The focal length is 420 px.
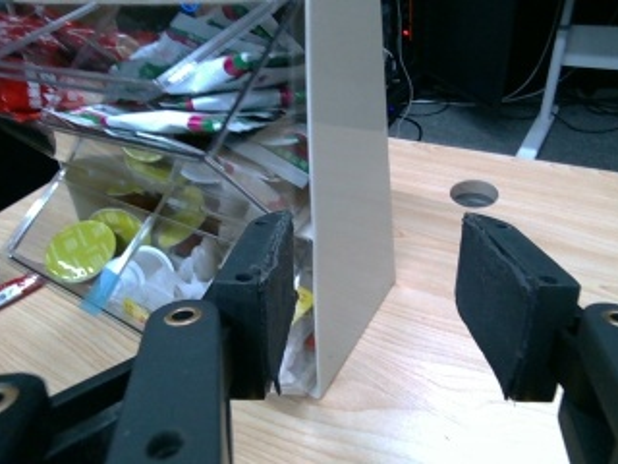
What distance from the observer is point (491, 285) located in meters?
0.08

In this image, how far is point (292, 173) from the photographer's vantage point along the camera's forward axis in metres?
0.22

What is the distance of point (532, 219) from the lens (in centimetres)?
39.0

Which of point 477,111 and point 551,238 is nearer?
point 551,238

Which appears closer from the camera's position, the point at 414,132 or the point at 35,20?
the point at 35,20

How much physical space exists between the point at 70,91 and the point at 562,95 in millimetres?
2129

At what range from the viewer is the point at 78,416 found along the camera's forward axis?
6.5 cm

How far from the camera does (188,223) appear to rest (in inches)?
13.54

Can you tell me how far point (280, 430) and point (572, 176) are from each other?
384 millimetres

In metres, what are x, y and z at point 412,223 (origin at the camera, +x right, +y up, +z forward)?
(0.105, 0.009, 0.417)

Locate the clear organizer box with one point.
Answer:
[340,174]

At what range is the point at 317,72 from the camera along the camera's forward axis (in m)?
0.19

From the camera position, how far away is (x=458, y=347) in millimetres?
306

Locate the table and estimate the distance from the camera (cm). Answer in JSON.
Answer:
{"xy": [611, 232], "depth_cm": 35.9}

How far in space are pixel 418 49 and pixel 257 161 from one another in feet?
6.51

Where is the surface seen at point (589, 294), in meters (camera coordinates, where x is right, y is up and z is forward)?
(0.224, -0.050, 0.315)

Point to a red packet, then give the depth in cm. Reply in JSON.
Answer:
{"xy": [4, 294], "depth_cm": 43.8}

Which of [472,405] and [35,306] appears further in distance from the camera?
[35,306]

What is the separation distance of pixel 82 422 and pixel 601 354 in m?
0.08

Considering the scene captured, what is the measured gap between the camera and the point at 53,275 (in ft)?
1.08
